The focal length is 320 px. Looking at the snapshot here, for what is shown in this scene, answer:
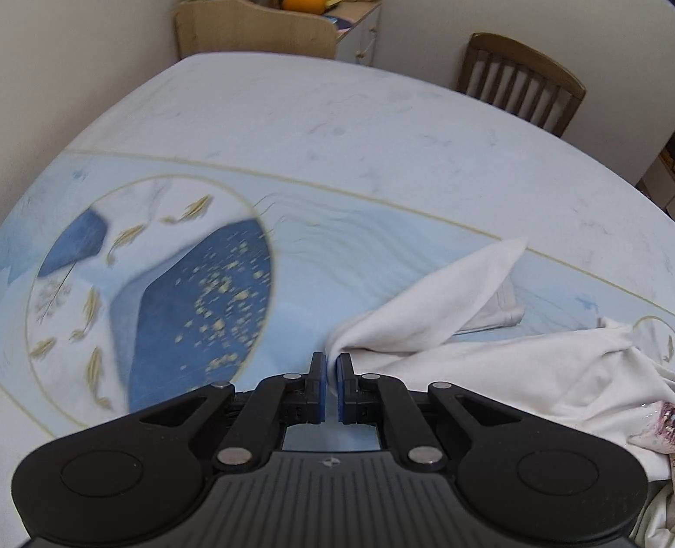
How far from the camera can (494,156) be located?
1.204 feet

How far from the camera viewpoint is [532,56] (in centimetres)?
75.1

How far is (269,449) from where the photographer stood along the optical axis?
0.064m

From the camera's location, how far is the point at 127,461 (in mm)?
49

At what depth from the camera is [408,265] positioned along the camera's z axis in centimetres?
26.3

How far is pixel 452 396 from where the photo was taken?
3.31 inches

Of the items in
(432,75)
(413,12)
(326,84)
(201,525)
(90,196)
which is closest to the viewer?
(201,525)

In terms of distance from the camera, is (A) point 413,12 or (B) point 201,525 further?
(A) point 413,12

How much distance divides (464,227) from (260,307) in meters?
0.197

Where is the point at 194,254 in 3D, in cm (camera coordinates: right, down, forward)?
(-11.5, -1.7, 24.8)

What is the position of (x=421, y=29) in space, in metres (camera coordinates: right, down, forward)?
(0.279, -0.814, 0.839)

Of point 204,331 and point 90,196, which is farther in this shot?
point 90,196

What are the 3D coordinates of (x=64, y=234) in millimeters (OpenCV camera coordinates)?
(-273, -42, 243)

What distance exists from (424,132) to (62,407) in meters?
0.464

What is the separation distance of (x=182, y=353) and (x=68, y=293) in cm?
13.3

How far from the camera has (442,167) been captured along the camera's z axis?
1.102 ft

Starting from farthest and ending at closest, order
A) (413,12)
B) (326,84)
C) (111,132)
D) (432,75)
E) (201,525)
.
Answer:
(432,75) → (413,12) → (326,84) → (111,132) → (201,525)

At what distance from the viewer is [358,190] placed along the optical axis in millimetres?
300

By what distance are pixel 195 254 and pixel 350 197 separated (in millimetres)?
145

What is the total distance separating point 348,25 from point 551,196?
1.659 ft

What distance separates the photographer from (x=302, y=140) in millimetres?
334

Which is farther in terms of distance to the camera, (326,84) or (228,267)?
(326,84)

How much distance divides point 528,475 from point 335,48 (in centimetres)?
61.3
